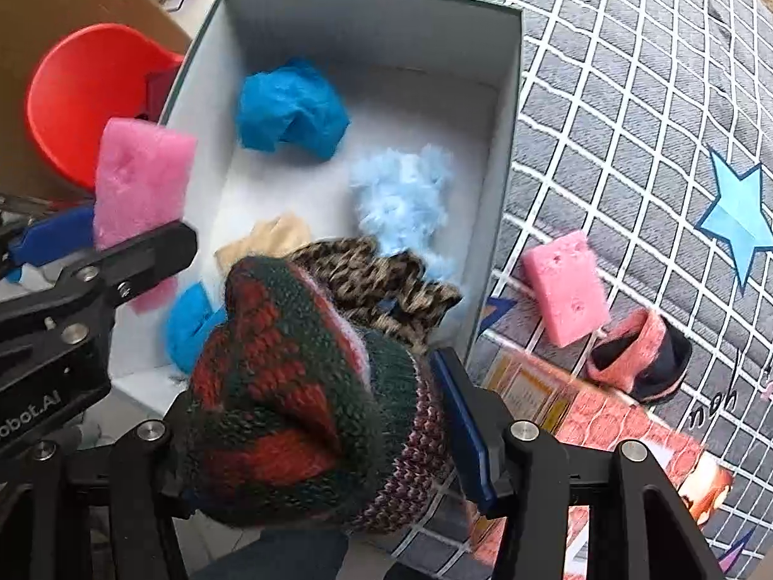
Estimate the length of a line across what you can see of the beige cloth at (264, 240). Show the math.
Actual size: about 6.7 cm
Edge pixels: (214, 258), (308, 226)
Apparent size = sqrt((308 - 214)^2 + (258 - 226)^2) = 99 px
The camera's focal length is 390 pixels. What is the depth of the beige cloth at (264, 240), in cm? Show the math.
Distance from the camera = focal length * actual size / apparent size = 390 * 6.7 / 99 = 26.4 cm
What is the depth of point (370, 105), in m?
0.284
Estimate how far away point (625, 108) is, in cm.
24.0
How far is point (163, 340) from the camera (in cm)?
26.3
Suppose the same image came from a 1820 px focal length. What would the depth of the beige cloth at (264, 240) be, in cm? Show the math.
Distance from the camera = focal length * actual size / apparent size = 1820 * 6.7 / 99 = 123.2 cm
